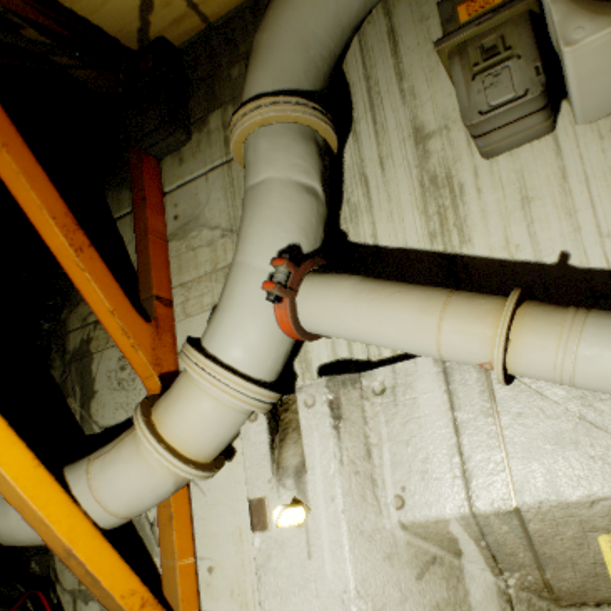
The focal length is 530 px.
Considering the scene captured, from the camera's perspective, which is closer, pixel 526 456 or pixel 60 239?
pixel 526 456

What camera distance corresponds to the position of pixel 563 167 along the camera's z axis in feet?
9.63

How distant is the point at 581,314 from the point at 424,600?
5.38ft

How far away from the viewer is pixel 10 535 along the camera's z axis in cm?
336

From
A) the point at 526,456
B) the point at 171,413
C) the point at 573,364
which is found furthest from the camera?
the point at 171,413

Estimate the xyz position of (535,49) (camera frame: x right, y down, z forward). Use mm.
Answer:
(1157, -1253, 2790)

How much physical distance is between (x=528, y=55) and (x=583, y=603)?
2836 millimetres

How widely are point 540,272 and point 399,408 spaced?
1064 mm

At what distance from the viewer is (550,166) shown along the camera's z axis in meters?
2.98

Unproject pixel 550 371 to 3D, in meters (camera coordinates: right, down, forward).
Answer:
(1.06, 0.29, 2.20)

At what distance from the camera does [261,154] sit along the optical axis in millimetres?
3228

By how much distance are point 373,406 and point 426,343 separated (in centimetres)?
56

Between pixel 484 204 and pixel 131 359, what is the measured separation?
2627mm

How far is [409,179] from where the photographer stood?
345cm

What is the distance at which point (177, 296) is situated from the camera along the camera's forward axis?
4353 millimetres

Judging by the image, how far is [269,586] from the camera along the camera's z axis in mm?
2809

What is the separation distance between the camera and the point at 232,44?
4.64m

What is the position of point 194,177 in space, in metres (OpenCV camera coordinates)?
(-0.84, -0.96, 4.54)

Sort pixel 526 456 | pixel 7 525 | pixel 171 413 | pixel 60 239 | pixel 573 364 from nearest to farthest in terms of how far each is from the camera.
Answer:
pixel 573 364 → pixel 526 456 → pixel 171 413 → pixel 7 525 → pixel 60 239

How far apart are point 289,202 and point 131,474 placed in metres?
1.78

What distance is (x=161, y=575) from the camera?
3.80 metres

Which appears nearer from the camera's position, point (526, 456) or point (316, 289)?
point (526, 456)
